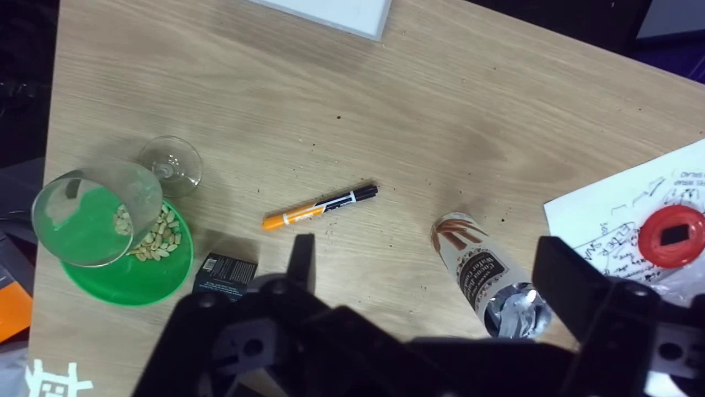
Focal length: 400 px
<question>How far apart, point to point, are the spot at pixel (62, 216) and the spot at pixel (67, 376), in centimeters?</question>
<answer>Between the spot at pixel (62, 216) and the spot at pixel (67, 376), the distance is 41.5 centimetres.</answer>
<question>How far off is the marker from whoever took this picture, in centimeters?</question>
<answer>The camera's distance to the marker comes out to 52.5 centimetres.</answer>
